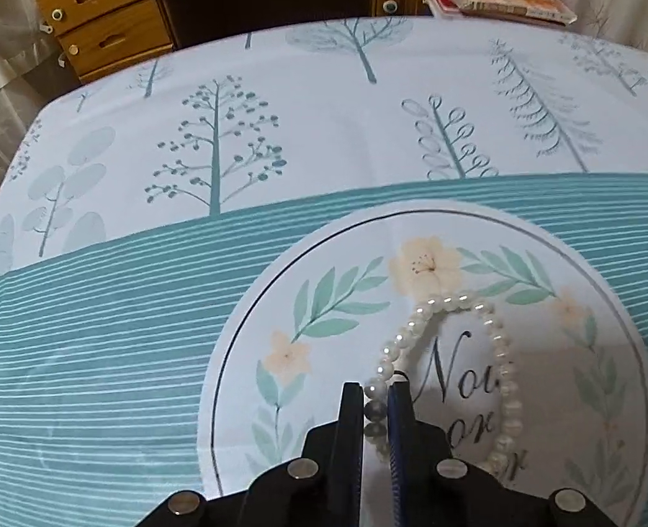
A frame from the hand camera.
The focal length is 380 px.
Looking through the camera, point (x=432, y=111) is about 0.210 metres away.
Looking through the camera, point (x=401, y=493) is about 0.069 metres away.
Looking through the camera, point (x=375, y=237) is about 0.172 metres away.
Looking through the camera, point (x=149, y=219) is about 0.193 metres away.
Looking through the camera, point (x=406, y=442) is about 0.085 metres away.
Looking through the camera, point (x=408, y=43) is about 0.248 metres away.
